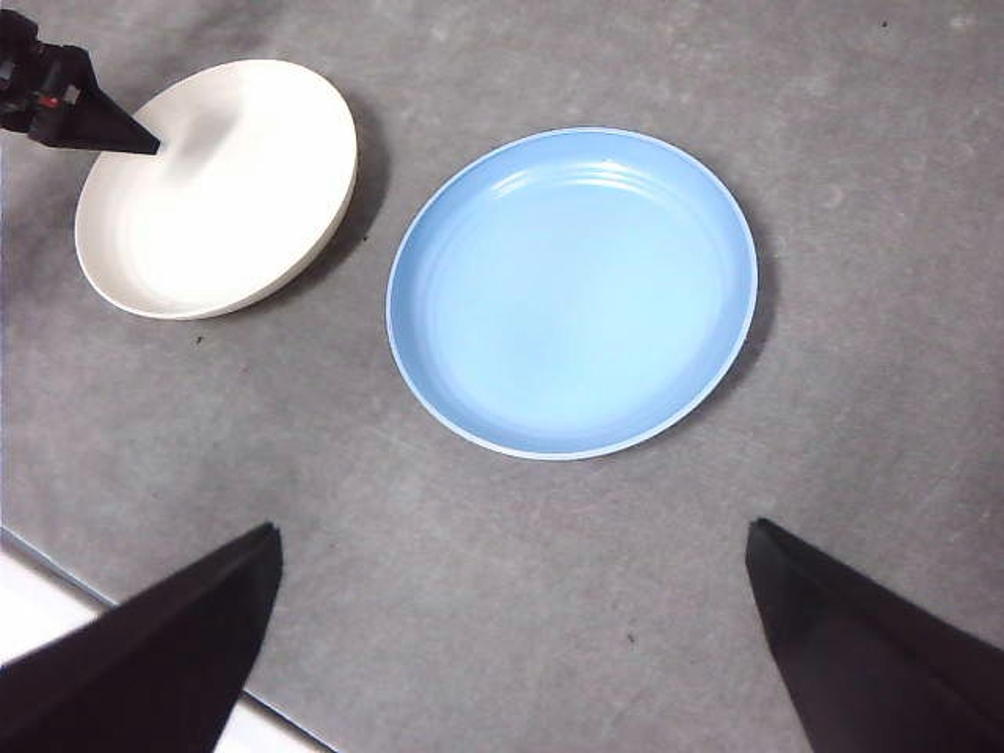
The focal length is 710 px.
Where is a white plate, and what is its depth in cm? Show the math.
Pixel: (196, 228)
Opposite edges: (122, 307), (318, 75)
Apparent size = √((318 - 122)² + (307 - 75)²) = 304 px
Real size ≈ 19.8 cm
Depth = focal length · real size / apparent size = 710 · 19.8 / 304 = 46.2 cm
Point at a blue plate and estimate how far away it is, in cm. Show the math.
Pixel: (573, 283)
Opposite edges: (405, 377), (739, 210)
Apparent size = √((739 - 405)² + (377 - 210)²) = 373 px
Real size ≈ 19.8 cm
Depth = focal length · real size / apparent size = 710 · 19.8 / 373 = 37.7 cm
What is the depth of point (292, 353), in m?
0.43
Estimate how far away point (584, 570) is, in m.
0.34
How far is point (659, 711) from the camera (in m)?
0.32
